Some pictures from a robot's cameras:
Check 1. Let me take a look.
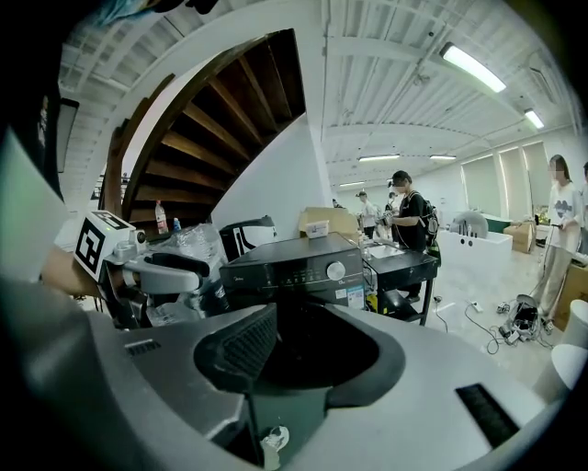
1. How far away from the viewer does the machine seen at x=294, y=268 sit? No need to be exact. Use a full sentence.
The distance between the lens and the machine seen at x=294, y=268 is 0.5 m.
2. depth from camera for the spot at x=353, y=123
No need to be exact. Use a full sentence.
The estimated depth of the spot at x=353, y=123 from the camera is 2.0 m.
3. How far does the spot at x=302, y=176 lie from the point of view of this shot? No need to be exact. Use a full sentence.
Along the camera's viewing axis, the spot at x=302, y=176 is 1.8 m out.
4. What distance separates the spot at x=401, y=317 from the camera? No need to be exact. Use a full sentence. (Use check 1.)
The camera's distance to the spot at x=401, y=317 comes out to 0.9 m.
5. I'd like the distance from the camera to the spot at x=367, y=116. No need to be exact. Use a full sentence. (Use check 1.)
In camera coordinates, the spot at x=367, y=116 has a depth of 1.8 m.
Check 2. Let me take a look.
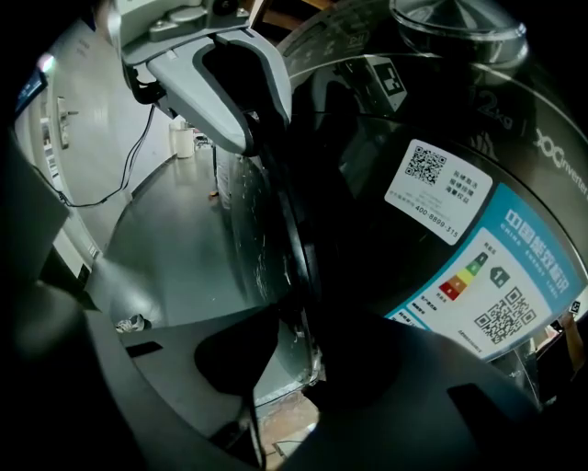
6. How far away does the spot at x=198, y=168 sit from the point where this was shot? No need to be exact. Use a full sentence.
Relative to the camera, the spot at x=198, y=168 sits at a depth of 2.1 m.
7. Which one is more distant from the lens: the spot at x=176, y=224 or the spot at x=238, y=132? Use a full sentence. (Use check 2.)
Measured from the camera, the farther of the spot at x=176, y=224 and the spot at x=238, y=132 is the spot at x=176, y=224.
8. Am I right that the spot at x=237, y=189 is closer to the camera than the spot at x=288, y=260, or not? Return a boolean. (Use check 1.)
false
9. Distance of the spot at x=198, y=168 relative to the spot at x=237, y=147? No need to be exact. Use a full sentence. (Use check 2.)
Going straight from the spot at x=237, y=147 to the spot at x=198, y=168 covers 2.9 m.
